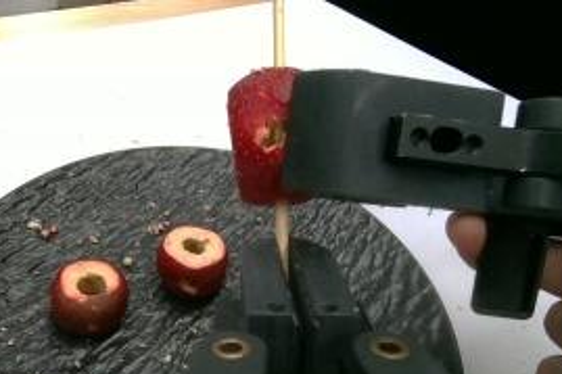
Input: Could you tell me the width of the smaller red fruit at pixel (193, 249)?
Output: About 2.9 centimeters
